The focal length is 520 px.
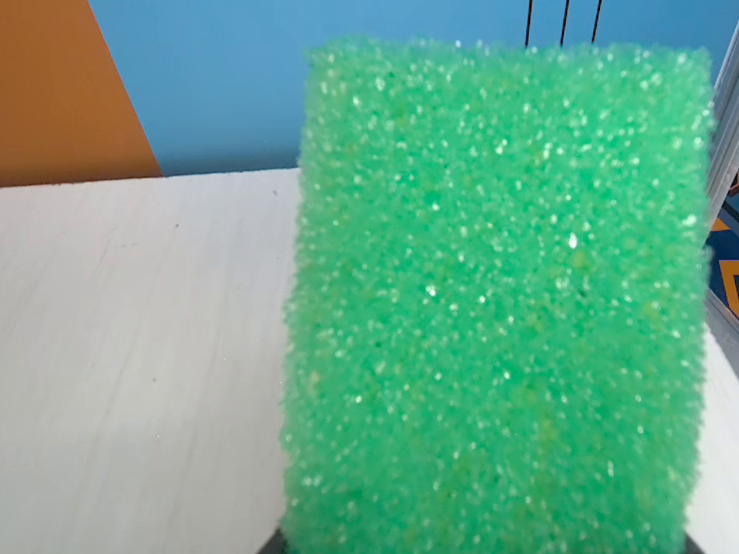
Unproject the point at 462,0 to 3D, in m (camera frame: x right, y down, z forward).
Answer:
(0.078, -0.213, 0.414)

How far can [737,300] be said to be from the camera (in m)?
0.61

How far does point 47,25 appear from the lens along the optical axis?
1.232 ft

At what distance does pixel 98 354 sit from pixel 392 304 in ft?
0.45

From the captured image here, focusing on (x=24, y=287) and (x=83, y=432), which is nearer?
(x=83, y=432)

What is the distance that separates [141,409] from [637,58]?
0.15 meters

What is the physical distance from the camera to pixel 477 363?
0.234 ft

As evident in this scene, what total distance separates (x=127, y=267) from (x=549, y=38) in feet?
1.32

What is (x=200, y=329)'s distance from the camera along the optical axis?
181mm

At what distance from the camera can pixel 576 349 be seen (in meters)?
0.07

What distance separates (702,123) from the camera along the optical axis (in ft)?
0.21

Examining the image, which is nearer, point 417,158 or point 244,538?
point 417,158

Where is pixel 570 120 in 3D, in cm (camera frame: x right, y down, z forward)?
(2.7, -2.0, 6.6)

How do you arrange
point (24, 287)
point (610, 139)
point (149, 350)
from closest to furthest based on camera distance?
point (610, 139) < point (149, 350) < point (24, 287)

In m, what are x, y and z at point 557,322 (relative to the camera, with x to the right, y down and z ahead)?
(0.026, 0.006, 0.069)

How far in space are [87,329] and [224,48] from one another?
0.28m

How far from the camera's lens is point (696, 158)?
0.208 feet

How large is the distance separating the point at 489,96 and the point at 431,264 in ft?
0.07

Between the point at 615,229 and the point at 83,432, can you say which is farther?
the point at 83,432

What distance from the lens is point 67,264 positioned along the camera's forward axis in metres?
0.21

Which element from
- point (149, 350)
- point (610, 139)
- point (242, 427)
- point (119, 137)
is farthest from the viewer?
point (119, 137)

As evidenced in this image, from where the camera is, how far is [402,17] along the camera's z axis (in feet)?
1.36

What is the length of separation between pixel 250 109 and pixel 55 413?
0.32m
